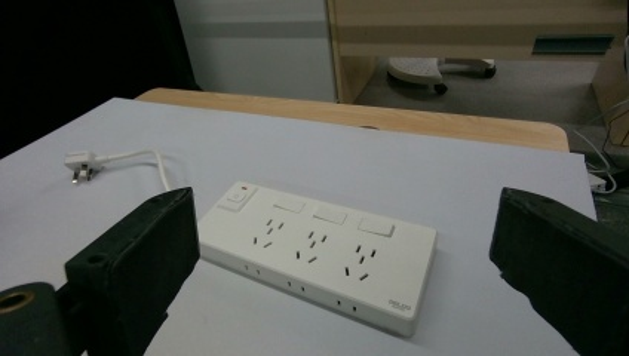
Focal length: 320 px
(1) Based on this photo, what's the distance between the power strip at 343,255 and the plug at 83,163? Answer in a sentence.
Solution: The straight-line distance between the power strip at 343,255 and the plug at 83,163 is 0.389 m.
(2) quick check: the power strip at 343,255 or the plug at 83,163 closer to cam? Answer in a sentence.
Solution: Of the power strip at 343,255 and the plug at 83,163, nearest the camera position is the power strip.
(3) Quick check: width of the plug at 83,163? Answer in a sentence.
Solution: A grasp on the plug at 83,163 requires a jaw opening of about 0.038 m.
